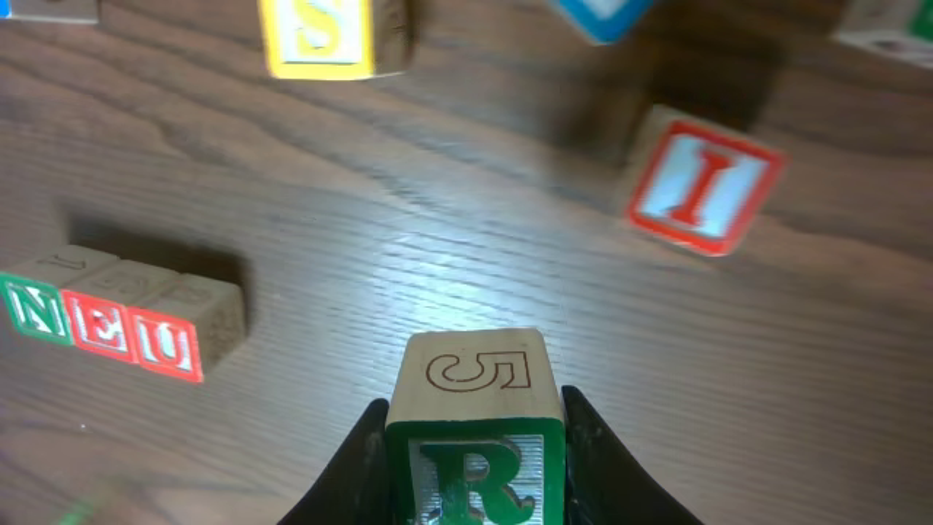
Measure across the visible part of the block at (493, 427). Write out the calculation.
True size ≈ 2.9 cm
Edge pixels: (387, 427), (563, 427)
Apparent size = 563 - 387 = 176 px
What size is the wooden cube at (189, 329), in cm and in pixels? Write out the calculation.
True size ≈ 4.5 cm
Edge pixels: (181, 277), (198, 380)
Apparent size = √((198 - 181)² + (380 - 277)²) = 104 px
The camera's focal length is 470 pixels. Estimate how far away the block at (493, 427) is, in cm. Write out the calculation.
Depth = focal length × true size / apparent size = 470 × 2.9 / 176 = 7.7 cm
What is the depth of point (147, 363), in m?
0.193
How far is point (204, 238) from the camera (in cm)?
19.8
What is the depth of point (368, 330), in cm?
19.8
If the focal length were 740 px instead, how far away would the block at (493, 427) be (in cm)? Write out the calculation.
Depth = focal length × true size / apparent size = 740 × 2.9 / 176 = 12.2 cm
